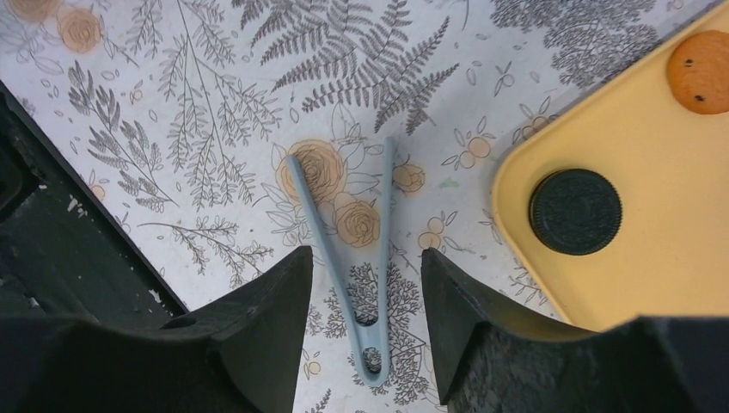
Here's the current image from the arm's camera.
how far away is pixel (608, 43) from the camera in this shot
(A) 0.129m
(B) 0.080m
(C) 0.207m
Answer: C
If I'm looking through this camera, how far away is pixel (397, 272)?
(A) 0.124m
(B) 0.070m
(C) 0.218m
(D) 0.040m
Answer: C
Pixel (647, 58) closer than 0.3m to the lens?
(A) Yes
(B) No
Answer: A
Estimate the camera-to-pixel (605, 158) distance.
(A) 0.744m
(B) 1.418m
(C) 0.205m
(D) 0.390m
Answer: C
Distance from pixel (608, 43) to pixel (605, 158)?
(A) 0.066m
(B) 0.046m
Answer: A
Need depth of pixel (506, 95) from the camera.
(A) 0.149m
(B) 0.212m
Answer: B
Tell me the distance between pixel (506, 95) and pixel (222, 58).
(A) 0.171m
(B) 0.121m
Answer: A
